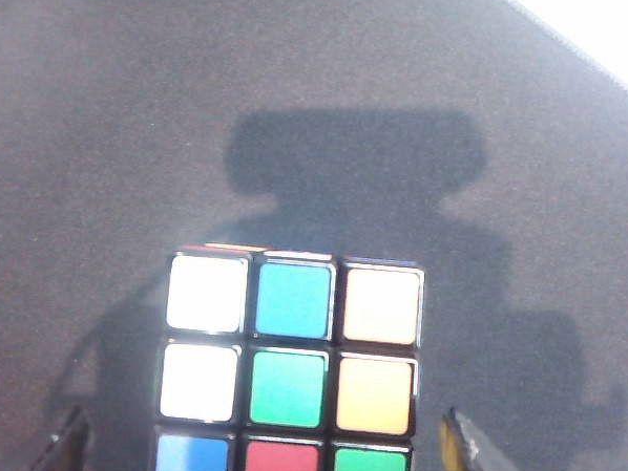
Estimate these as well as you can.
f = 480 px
The point at x=33, y=358 is less than 30 centimetres from camera, true?

yes

If I drew a straight line from the point at x=541, y=93 to the point at x=612, y=90, how long would it be, in centimetres?

approximately 2.4 centimetres

I'm trying to tell which is farther from the camera, the point at x=612, y=90 or the point at x=196, y=255.

the point at x=612, y=90

From the camera, how far is the point at x=566, y=63, in centimetres?

approximately 16.1 centimetres

Find the distance between the point at x=413, y=113 and the camera. Report lengths in centimetres.

approximately 16.2 centimetres

